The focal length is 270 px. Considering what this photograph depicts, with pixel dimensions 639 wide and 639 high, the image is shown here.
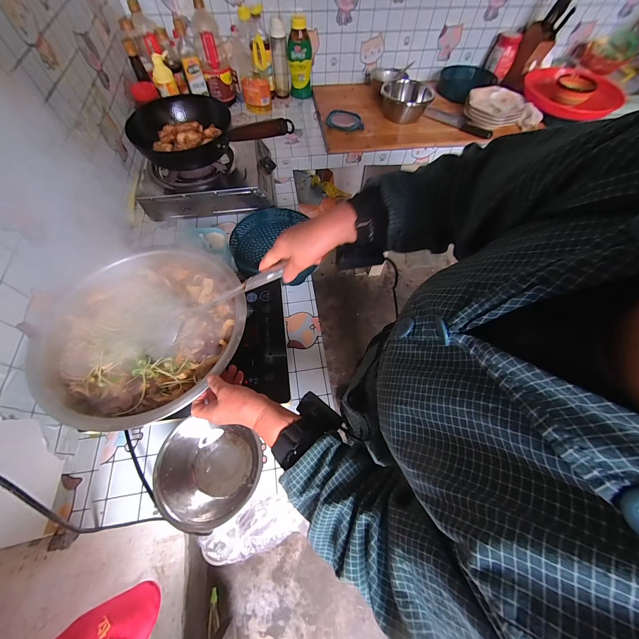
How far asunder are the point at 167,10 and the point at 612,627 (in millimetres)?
1645

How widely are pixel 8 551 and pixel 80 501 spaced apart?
0.300ft

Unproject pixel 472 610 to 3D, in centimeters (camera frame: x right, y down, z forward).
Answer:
(9.6, 18.2, 16.9)

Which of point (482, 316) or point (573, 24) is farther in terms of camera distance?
point (573, 24)

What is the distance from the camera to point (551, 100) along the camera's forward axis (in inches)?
40.35

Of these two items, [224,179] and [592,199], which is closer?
[592,199]

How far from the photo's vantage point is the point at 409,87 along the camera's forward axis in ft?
3.361

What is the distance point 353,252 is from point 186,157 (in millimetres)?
569

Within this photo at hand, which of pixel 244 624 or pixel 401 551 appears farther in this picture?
pixel 244 624

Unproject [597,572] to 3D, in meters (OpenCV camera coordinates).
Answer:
(0.125, 0.114, 0.122)

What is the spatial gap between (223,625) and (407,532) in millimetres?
1118

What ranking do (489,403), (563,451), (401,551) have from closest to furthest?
(563,451) < (489,403) < (401,551)

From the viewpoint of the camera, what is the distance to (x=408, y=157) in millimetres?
1024

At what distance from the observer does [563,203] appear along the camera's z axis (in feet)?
0.697

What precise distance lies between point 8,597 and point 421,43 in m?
1.885

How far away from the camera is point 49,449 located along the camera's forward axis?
1.520ft

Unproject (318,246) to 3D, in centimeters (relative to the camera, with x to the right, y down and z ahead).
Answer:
(-0.1, -9.9, 36.7)

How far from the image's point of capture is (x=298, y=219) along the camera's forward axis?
77.7 cm

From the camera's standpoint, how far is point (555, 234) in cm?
20.4

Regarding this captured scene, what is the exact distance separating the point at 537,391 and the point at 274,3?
4.804ft

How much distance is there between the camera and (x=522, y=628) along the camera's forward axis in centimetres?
13.3

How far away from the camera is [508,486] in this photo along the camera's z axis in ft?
0.559

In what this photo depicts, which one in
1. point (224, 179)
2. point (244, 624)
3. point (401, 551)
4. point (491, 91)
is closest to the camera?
point (401, 551)
